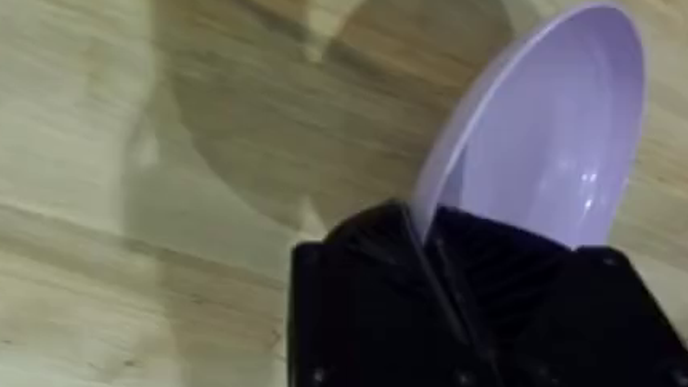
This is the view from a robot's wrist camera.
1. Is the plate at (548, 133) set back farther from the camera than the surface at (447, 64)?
no
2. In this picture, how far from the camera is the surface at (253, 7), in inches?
~11.6 in
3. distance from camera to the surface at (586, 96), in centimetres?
~24.7 cm
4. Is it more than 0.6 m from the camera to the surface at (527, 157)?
no
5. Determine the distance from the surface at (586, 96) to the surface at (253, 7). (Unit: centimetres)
~16.1 cm
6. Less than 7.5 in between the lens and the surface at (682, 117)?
no
